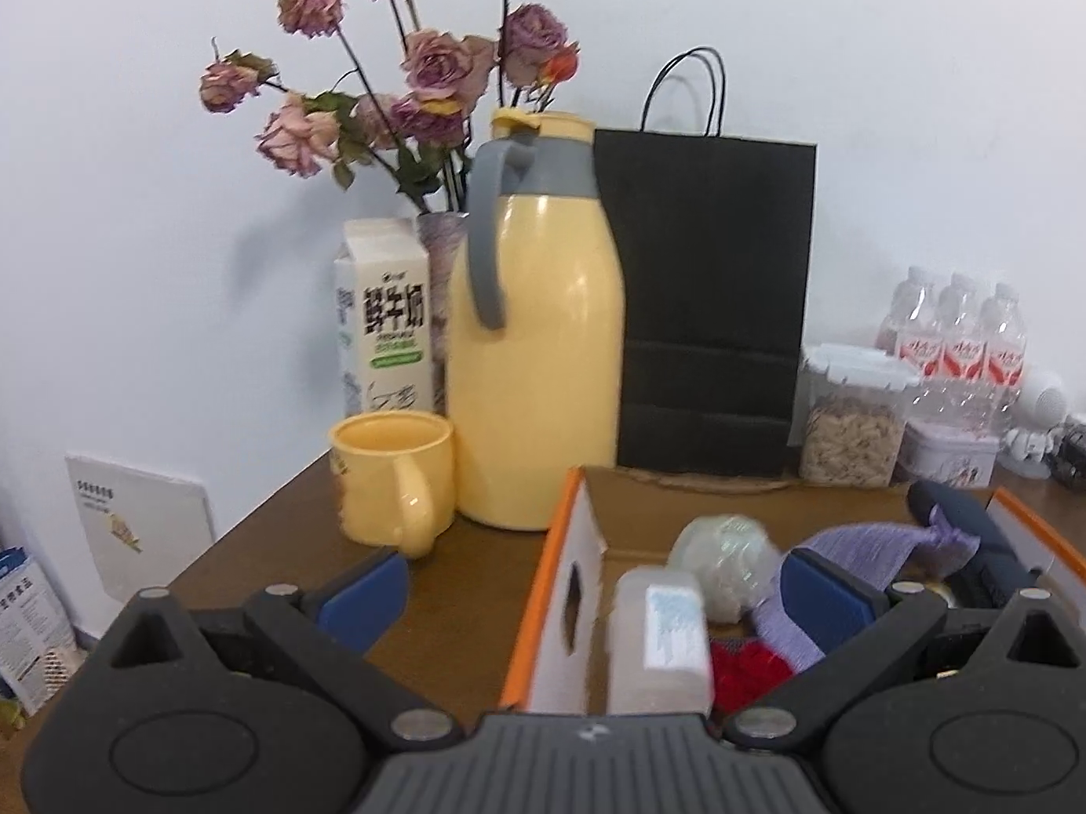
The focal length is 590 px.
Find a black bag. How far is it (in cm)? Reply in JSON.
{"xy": [710, 216], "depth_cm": 51.3}
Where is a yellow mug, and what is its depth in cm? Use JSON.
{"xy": [392, 464], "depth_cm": 38.3}
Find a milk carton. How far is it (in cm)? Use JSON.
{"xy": [384, 266], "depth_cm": 48.2}
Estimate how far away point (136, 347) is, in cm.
72.5
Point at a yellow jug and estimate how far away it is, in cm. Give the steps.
Location: (536, 325)
Edge pixels: (450, 317), (623, 323)
Apparent size = √((623 - 450)² + (323 - 317)²) = 173 px
Actual size ≈ 13.0 cm
Depth = focal length × actual size / apparent size = 590 × 13.0 / 173 = 44.3 cm
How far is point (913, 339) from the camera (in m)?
0.583
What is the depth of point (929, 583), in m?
0.277
